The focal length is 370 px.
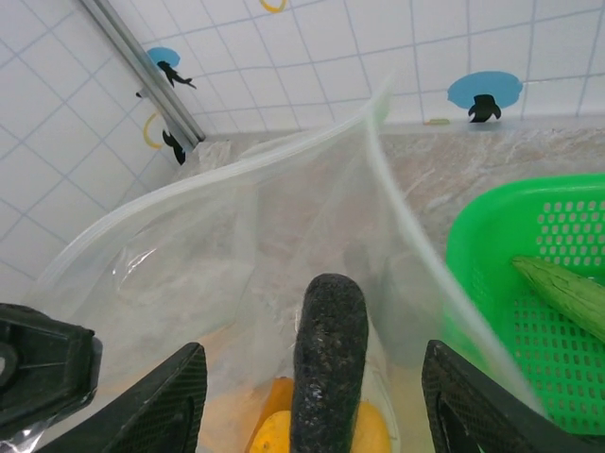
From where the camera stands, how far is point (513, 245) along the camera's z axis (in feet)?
1.014

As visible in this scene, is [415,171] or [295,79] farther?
[295,79]

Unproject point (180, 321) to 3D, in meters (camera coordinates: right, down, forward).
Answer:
(-0.161, 0.121, 0.472)

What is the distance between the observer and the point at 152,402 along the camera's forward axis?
65 millimetres

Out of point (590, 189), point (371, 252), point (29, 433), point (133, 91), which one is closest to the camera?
point (29, 433)

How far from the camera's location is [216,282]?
488 millimetres

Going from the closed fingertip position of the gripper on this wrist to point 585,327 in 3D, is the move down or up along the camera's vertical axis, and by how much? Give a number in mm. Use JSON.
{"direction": "down", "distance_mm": 42}

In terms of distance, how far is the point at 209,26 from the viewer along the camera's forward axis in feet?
1.876

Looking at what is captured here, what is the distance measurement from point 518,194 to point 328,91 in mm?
374

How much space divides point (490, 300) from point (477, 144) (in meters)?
0.240

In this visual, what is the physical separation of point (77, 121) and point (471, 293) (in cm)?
64.8

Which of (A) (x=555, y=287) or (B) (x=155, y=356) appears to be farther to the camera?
(B) (x=155, y=356)

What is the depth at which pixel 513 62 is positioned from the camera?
443mm

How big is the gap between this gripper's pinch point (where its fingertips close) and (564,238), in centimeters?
29.2

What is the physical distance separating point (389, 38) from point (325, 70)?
0.112m

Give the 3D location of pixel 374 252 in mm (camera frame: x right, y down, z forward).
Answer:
(79, 29, 426)

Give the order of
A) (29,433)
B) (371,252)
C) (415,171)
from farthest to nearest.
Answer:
(415,171) → (371,252) → (29,433)

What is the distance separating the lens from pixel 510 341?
12.26 inches

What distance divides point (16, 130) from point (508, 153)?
68.1cm

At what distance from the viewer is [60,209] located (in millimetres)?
599

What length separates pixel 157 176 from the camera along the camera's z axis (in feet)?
2.465

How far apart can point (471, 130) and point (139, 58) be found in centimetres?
58.0

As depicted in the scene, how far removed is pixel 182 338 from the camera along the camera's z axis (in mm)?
456

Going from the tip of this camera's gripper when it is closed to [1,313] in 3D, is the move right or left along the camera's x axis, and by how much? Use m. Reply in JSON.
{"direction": "left", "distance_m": 0.070}

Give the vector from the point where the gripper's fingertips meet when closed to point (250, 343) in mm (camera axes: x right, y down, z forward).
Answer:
(-65, 96, 321)

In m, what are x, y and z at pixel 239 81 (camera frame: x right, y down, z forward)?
(-0.116, -0.253, 0.641)

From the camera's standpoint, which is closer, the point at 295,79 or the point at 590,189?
the point at 590,189
